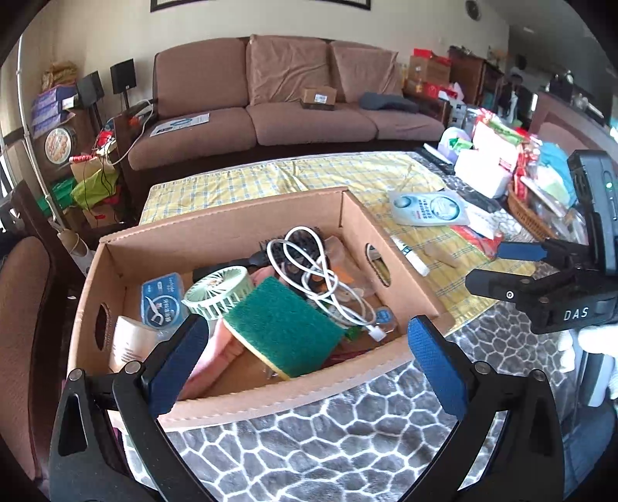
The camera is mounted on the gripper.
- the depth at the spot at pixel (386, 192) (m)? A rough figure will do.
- ~0.52 metres
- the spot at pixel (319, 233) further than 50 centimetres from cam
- No
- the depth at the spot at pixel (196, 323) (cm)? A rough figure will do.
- ~10 centimetres
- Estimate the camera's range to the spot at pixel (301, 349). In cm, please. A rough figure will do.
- ~21 centimetres
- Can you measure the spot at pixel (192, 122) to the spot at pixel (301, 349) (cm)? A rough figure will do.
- ~117 centimetres
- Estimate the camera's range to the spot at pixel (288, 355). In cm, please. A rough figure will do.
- ~20 centimetres
